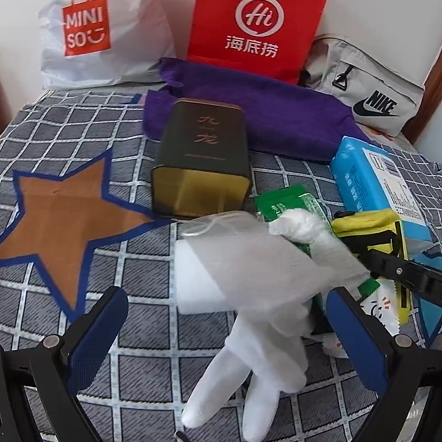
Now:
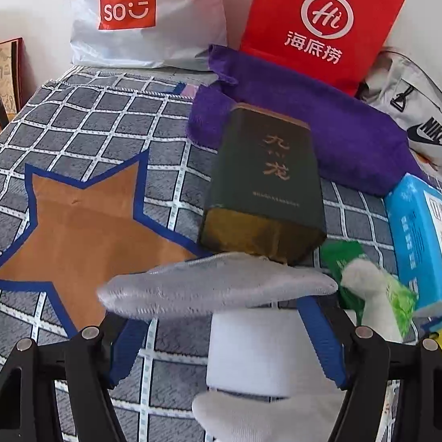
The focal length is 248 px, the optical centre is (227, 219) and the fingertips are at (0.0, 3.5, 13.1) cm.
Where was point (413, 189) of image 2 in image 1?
[351, 147]
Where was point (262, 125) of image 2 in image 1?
[197, 111]
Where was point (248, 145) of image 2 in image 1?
[184, 125]
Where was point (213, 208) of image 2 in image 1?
[154, 170]
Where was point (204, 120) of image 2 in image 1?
[154, 118]
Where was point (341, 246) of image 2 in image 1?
[276, 194]
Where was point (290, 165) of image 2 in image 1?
[218, 134]
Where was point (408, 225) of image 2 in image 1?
[351, 179]
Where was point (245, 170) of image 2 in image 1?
[179, 141]
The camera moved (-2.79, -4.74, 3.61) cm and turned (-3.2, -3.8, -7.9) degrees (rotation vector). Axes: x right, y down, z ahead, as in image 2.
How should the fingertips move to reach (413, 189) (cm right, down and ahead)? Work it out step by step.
In image 1: (351, 147)
Lens distortion: large, but it mostly cancels out here
With the camera's turn undone = (351, 147) rotated by (3.2, 3.8, 7.9) degrees = (385, 149)
Parallax in y = 149 − 189 = -40 px
Pixels from centre = 149 − 219 = -70 px
Depth = (focal length × move down − pixels from centre × move ahead) ÷ parallax = (248 × (-4.74) − (-70) × 3.61) ÷ (-40) = (-1175.52 − (-252.7)) ÷ (-40) = -922.82 ÷ (-40) = 23.1 cm
Right of the camera ≈ 22.0 cm
Down from the camera ≈ -3.6 cm
From the fingertips = (right, down, depth) − fingertips = (22.0, -3.6, 23.1) − (0.0, 3.5, 13.1) = (22.0, -7.1, 10.0) cm
Would closing now pinch that exact spot? no
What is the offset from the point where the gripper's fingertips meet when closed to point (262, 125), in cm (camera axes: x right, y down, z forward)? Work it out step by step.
In image 1: (197, 111)
Lens distortion: too large to triangulate
Depth by eye ≈ 18.8 cm
Right of the camera ≈ 2.8 cm
Down from the camera ≈ -7.5 cm
From the fingertips = (right, down, depth) − fingertips = (2.8, -7.5, 18.8) − (0.0, 3.5, 13.1) = (2.8, -11.0, 5.7) cm
Would closing now pinch that exact spot? no
